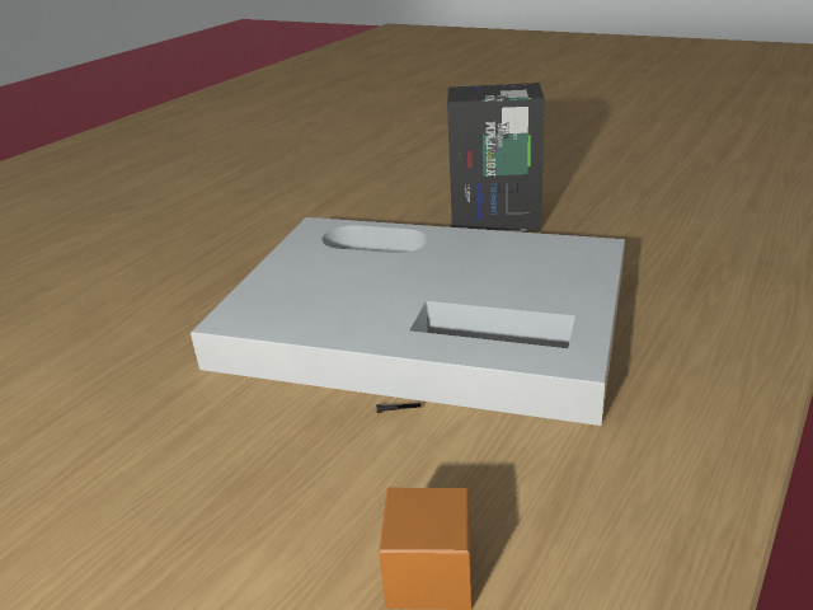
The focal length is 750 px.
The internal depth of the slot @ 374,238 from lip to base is 1.7 cm.
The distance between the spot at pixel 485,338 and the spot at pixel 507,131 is 16.3 cm.
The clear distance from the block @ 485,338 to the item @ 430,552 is 8.4 cm.
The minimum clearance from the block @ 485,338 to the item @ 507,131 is 4.0 cm.
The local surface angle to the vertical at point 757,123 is 90 degrees.
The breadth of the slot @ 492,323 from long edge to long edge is 3.1 cm.
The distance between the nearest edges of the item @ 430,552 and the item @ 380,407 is 8.2 cm.
